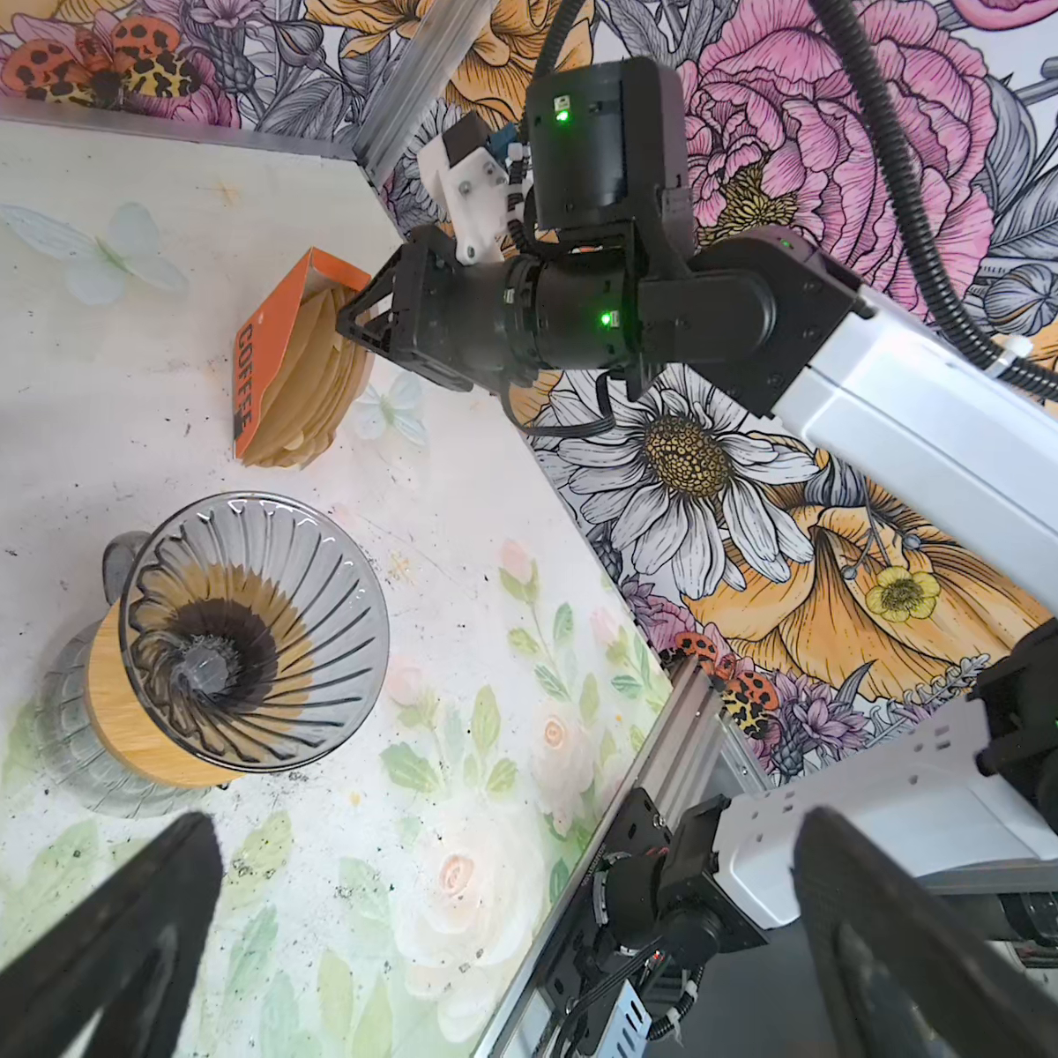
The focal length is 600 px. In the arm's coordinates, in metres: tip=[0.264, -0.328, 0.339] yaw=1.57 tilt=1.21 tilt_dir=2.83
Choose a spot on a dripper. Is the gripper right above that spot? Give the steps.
Dripper: pixel (253, 622)
Spot straight below the gripper: (92, 938)
Offset right in the image: about 0.006 m
Offset up in the image: about 0.117 m
Image right, in the arm's axes = (cos(yaw), sin(yaw)) = (cos(1.57), sin(1.57)) = (0.001, 1.000)
Image up, in the arm's axes = (-sin(yaw), cos(yaw)) = (-1.000, 0.001)
Move = offset right * image right + offset up * image up = 0.006 * (0.001, 1.000) + 0.117 * (-1.000, 0.001) = (-0.117, 0.006) m
New position = tip + move = (0.264, -0.328) + (-0.117, 0.006) = (0.147, -0.322) m
Length of the move = sqrt((-0.117)^2 + 0.006^2) = 0.117 m
Lined up (within 0.02 m)? 0.117 >= 0.02, so no
